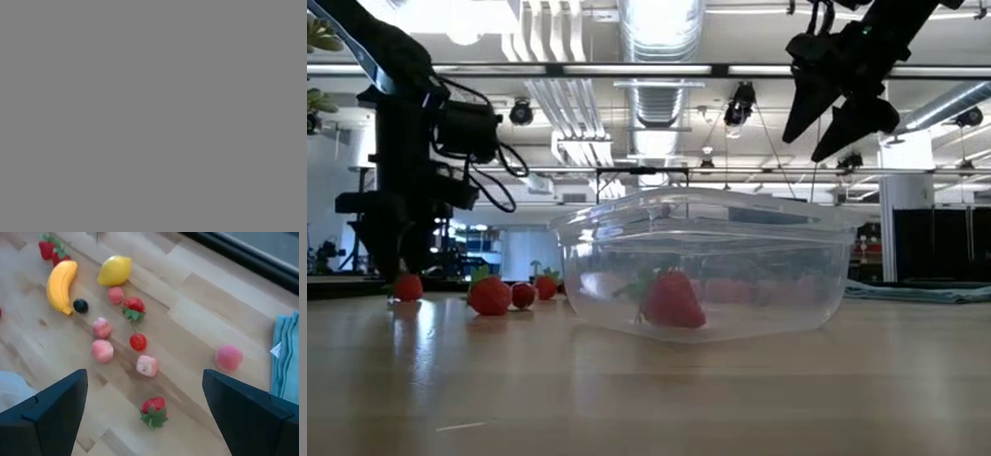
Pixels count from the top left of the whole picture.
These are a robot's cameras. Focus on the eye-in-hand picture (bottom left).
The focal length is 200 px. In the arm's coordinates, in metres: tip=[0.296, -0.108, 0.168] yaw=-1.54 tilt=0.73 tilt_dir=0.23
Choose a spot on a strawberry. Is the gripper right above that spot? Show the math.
Strawberry: at (152, 410)
Where the gripper would land: (162, 400)
Offset right in the image: about -0.011 m
Offset up in the image: about -0.013 m
Image right, in the arm's axes = (cos(yaw), sin(yaw)) = (cos(-1.54), sin(-1.54)) = (0.031, -1.000)
Image up, in the arm's axes = (-sin(yaw), cos(yaw)) = (1.000, 0.031)
Move = offset right * image right + offset up * image up = -0.011 * (0.031, -1.000) + (-0.013) * (1.000, 0.031) = (-0.013, 0.011) m
Goal = tip + move = (0.296, -0.108) + (-0.013, 0.011) = (0.283, -0.097) m
Distance to move = sqrt((-0.013)^2 + 0.011^2) = 0.017 m
Lined up (within 0.02 m)? 0.017 < 0.02, so yes
